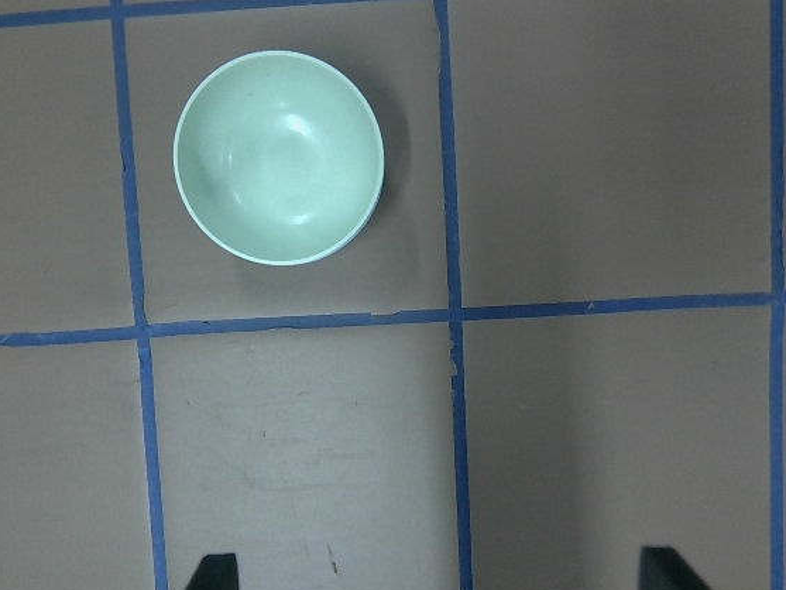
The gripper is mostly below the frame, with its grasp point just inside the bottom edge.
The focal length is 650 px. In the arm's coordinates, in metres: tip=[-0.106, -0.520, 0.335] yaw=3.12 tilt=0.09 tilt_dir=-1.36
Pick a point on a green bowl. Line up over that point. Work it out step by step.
Green bowl: pixel (277, 147)
Where the gripper would land: (412, 391)
Offset right in the image ≈ -0.097 m
Offset up in the image ≈ 0.184 m
Image right, in the arm's axes = (cos(yaw), sin(yaw)) = (cos(3.12), sin(3.12)) = (-1.000, 0.022)
Image up, in the arm's axes = (-sin(yaw), cos(yaw)) = (-0.022, -1.000)
Move = offset right · image right + offset up · image up = -0.097 · (-1.000, 0.022) + 0.184 · (-0.022, -1.000) = (0.093, -0.186) m
Goal = tip + move = (-0.106, -0.520) + (0.093, -0.186) = (-0.013, -0.706) m
Length of the move = √(0.093² + (-0.186)²) = 0.208 m
Lined up before the move (within 0.02 m)? 0.208 ≥ 0.02, so no
